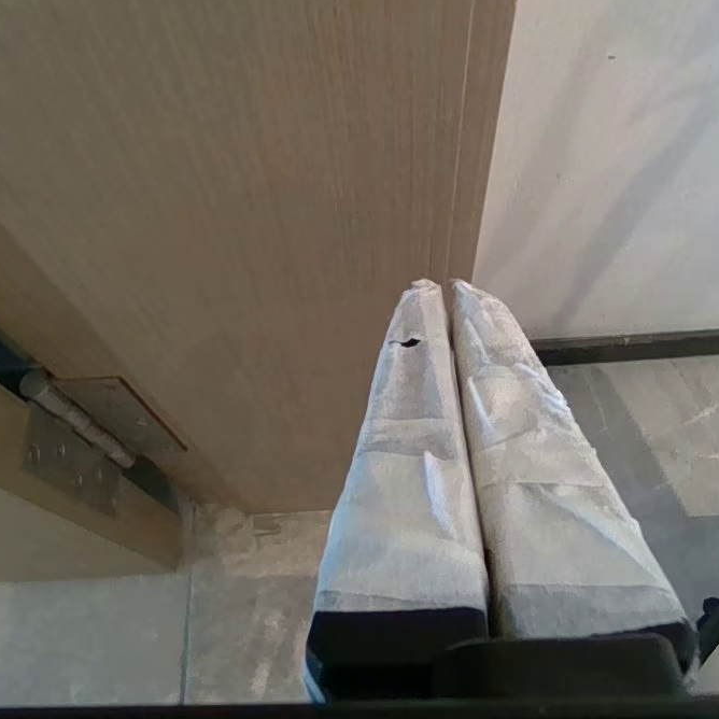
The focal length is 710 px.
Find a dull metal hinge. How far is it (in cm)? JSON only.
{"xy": [66, 462], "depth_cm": 48.5}
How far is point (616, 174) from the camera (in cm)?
52.5
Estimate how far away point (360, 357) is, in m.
0.420
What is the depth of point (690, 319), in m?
0.757
